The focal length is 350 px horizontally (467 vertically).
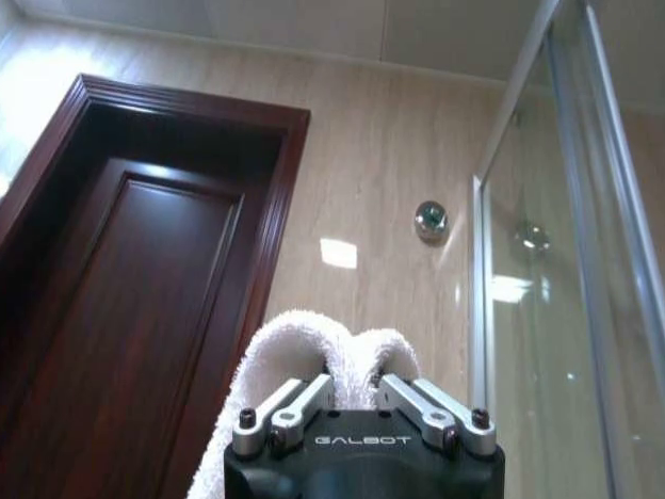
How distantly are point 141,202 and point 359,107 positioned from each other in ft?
2.37

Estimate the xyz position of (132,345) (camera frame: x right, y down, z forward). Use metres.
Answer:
(-0.514, 0.186, 0.887)

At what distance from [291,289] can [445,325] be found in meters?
0.37

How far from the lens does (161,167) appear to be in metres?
1.13

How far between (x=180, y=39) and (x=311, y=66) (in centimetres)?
49.5

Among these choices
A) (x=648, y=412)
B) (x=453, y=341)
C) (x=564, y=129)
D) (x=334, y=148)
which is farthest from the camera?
(x=334, y=148)

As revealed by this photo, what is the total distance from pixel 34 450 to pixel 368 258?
2.830 ft

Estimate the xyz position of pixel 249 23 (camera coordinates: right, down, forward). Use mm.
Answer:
(-273, -562, 1158)

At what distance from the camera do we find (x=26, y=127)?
1094 millimetres

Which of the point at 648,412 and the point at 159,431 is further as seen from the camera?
the point at 159,431

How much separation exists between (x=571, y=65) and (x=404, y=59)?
64.2 cm

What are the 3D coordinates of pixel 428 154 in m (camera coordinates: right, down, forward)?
(0.284, -0.209, 1.013)

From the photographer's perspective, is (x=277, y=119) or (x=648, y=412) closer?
(x=648, y=412)

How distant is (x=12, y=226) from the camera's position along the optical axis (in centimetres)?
91.4

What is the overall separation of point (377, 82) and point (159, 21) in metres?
0.79

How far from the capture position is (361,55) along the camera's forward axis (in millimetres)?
1153

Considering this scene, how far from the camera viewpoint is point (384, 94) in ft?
3.67

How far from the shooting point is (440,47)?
108.0cm

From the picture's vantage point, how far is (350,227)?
0.92 meters

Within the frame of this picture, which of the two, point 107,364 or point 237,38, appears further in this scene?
point 237,38

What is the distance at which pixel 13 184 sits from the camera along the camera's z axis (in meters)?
0.97

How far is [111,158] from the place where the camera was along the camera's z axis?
1.16 m

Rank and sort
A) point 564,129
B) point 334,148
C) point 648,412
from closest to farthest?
point 648,412 < point 564,129 < point 334,148
